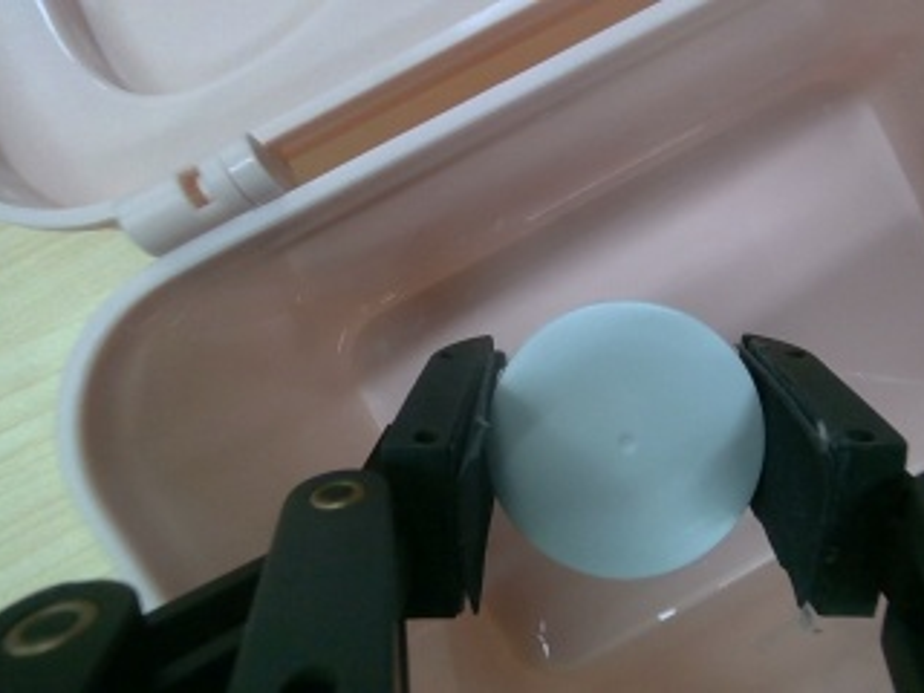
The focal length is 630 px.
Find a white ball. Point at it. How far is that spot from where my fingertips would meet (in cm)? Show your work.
Where the fingertips would meet: at (611, 388), depth ≈ 11.4 cm
White ball: at (628, 451), depth ≈ 9.0 cm
Forward = object depth − fingertip depth = 9.0 − 11.4 = -2.4 cm
Right of the fingertips ≈ 0.0 cm
Down from the fingertips ≈ 0.8 cm
Distance = √(forward² + right² + down²) = √((-2.4)² + 0.0² + 0.8²) = 2.5 cm
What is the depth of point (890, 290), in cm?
22.2
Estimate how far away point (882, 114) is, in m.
0.215
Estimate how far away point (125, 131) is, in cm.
10.1
